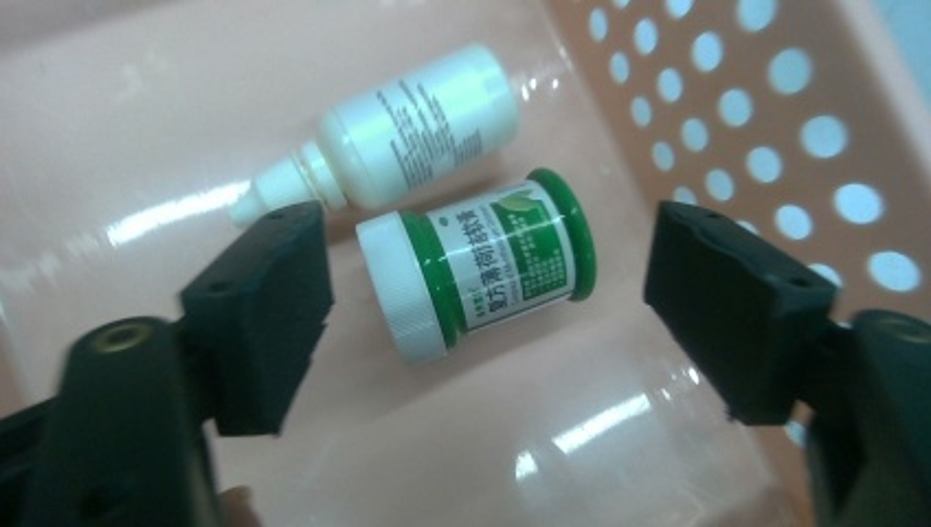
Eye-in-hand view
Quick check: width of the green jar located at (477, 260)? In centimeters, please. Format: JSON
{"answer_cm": 3.3}
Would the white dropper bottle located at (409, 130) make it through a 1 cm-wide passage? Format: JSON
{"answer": false}
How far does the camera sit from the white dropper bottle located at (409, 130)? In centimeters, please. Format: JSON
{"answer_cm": 12.6}
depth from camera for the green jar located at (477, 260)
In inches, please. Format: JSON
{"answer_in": 4.6}
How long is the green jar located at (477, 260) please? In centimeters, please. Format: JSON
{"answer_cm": 5.5}
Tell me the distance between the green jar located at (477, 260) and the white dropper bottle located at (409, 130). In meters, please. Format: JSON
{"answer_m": 0.039}
